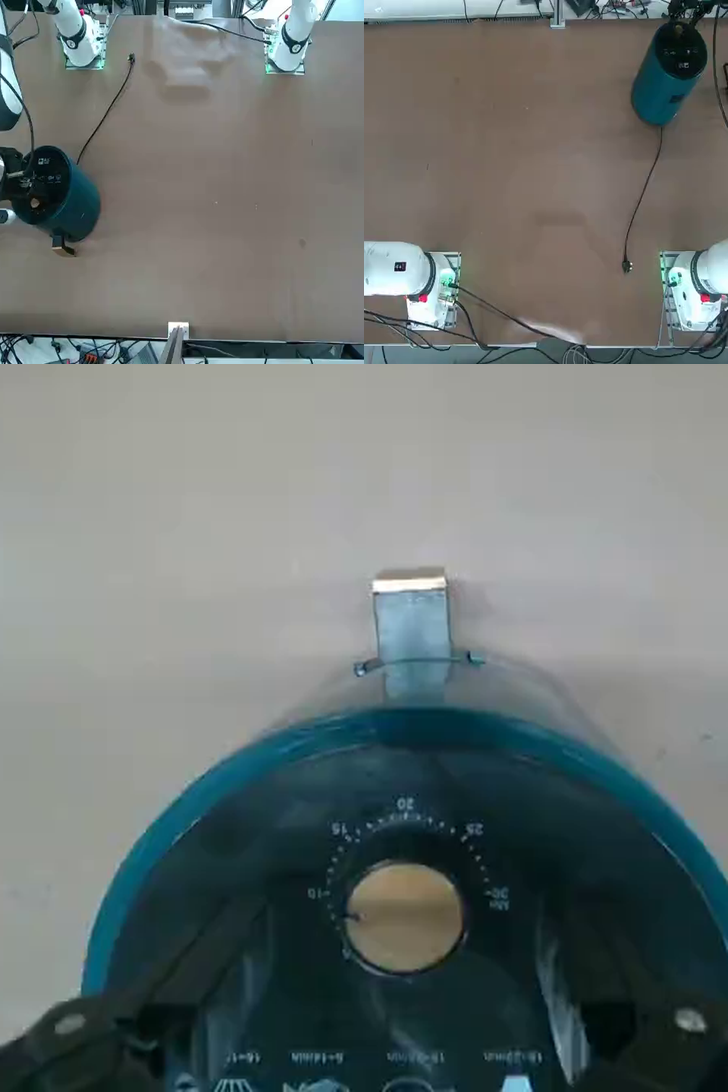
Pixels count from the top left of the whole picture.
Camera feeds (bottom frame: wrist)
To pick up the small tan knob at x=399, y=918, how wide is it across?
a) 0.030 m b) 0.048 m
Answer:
a) 0.030 m
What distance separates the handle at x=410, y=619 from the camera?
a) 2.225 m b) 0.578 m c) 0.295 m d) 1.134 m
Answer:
c) 0.295 m
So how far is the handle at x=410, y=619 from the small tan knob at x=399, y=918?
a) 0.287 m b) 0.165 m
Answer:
b) 0.165 m
